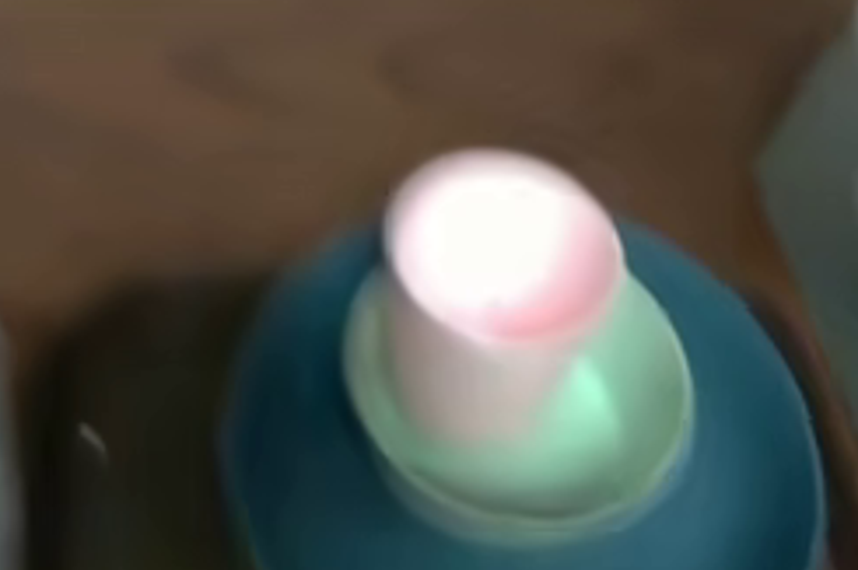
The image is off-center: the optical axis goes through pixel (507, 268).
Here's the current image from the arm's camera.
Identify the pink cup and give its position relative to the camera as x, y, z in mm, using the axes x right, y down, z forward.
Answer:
(-1, -6, 382)
